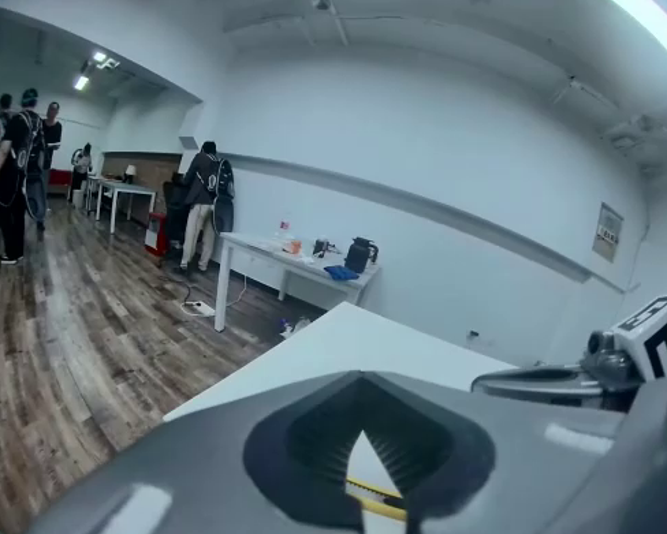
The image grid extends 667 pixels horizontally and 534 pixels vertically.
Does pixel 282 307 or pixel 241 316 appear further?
pixel 282 307

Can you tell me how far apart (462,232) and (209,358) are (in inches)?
85.49

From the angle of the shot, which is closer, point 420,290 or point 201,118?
point 420,290

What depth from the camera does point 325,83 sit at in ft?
5.591

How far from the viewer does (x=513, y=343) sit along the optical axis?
5.188 ft

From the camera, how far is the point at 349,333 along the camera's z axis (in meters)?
0.534

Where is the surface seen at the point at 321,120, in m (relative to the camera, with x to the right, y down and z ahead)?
(-0.142, -1.432, 1.787)

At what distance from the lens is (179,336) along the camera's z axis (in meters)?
1.224

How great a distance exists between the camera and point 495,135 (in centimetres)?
131.6

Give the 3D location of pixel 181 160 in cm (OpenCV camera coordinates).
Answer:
(-213.7, -145.7, 238.2)

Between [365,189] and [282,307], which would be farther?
[282,307]

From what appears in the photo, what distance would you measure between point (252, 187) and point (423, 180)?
5.904 feet

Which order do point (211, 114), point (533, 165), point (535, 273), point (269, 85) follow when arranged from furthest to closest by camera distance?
point (211, 114)
point (269, 85)
point (535, 273)
point (533, 165)

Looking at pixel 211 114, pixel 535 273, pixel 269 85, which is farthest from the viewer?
pixel 211 114

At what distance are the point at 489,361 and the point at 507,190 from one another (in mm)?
1633

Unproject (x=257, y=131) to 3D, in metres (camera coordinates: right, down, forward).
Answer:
(-0.865, -1.485, 2.011)

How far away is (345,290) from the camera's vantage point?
1.114 meters

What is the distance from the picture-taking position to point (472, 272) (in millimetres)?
1642

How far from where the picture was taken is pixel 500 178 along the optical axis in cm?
137.4

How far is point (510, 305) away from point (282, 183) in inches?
103.36

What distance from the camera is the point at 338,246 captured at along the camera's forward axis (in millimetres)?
2010

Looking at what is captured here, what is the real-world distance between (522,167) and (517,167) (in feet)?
0.191

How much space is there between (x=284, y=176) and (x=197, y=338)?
169.0 cm
